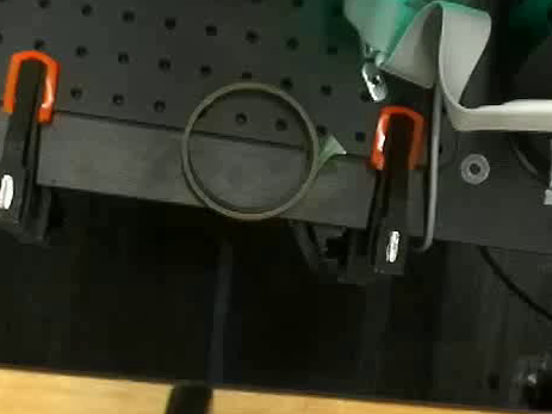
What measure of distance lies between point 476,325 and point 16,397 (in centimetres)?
98.5

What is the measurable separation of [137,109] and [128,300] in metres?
0.80

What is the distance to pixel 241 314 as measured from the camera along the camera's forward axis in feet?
4.45

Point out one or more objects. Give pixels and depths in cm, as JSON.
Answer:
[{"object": "tape roll", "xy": [250, 150], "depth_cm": 59.7}]

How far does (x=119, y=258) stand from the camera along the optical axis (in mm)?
1346

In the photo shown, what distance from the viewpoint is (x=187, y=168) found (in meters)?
0.58

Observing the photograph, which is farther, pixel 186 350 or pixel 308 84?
pixel 186 350

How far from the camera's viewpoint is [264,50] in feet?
1.94

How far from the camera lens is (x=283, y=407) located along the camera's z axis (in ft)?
1.81

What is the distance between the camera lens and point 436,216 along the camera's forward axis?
0.60 meters

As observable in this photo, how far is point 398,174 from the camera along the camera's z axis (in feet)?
1.91

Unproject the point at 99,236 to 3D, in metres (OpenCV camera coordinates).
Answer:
(-0.270, 0.047, 1.345)

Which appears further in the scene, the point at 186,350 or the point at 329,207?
the point at 186,350

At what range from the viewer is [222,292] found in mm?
1354

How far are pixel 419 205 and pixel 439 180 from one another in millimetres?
23

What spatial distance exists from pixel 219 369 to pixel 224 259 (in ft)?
0.56

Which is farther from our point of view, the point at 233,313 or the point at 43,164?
the point at 233,313

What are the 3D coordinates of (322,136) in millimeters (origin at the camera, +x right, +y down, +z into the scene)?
(31, -47, 597)
